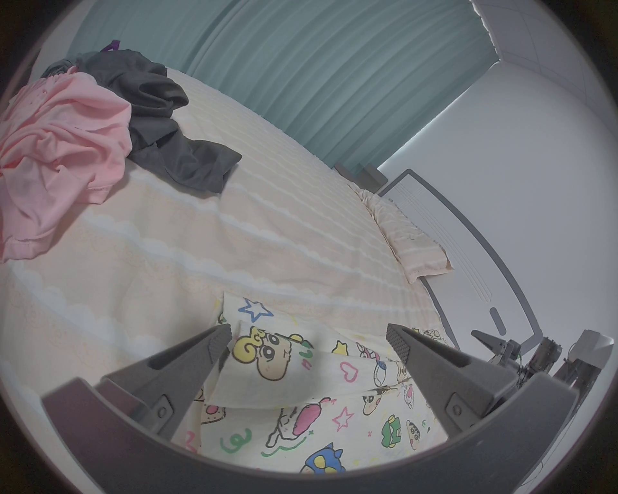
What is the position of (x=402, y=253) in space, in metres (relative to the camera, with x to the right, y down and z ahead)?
(0.426, 0.028, 0.691)

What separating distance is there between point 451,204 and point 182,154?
134.5cm

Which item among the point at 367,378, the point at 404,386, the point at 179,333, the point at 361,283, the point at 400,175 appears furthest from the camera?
the point at 400,175

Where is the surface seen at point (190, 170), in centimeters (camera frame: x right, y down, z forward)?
(-14.6, -9.5, 16.9)

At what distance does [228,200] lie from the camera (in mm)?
207

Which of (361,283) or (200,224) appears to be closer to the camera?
(200,224)

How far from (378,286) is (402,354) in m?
0.32

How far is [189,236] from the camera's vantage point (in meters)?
0.14

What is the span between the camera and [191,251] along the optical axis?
133 mm

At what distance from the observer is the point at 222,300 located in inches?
5.02

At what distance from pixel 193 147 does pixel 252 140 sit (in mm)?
281

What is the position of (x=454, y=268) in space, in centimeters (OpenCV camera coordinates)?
(82.3, 12.1, 74.8)

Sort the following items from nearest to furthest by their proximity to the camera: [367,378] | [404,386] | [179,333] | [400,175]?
[179,333] < [367,378] < [404,386] < [400,175]

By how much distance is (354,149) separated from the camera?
1362 millimetres

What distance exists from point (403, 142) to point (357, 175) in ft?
1.92

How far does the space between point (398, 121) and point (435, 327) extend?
1618mm

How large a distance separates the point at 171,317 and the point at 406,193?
1459mm

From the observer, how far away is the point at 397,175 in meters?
1.29

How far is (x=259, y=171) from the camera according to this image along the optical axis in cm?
32.5

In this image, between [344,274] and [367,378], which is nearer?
[367,378]

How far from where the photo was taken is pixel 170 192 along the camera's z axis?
0.491 feet

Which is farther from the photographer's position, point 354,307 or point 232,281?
point 354,307

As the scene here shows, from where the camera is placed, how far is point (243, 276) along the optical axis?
0.511ft
